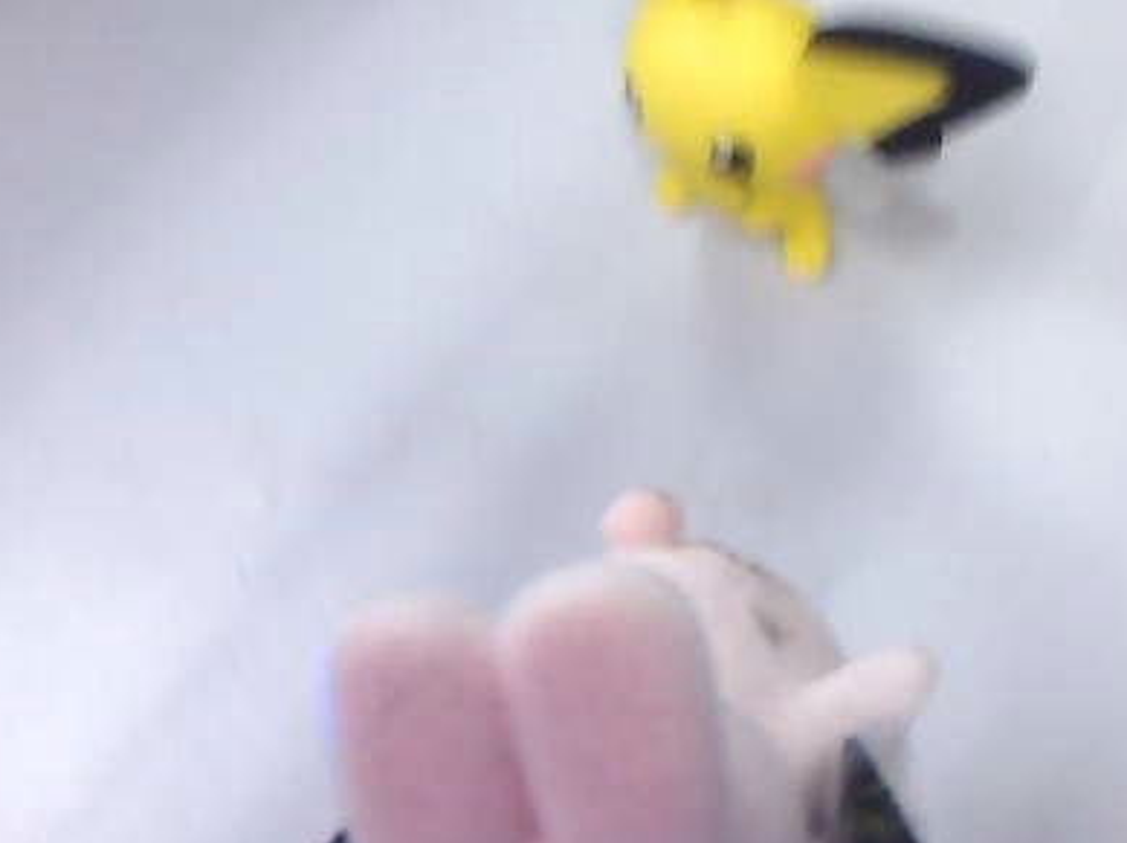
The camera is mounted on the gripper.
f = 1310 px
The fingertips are 3.3 in off the tabletop.
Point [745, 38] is 1.9 in above the tabletop.
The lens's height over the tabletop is 7.2 in.
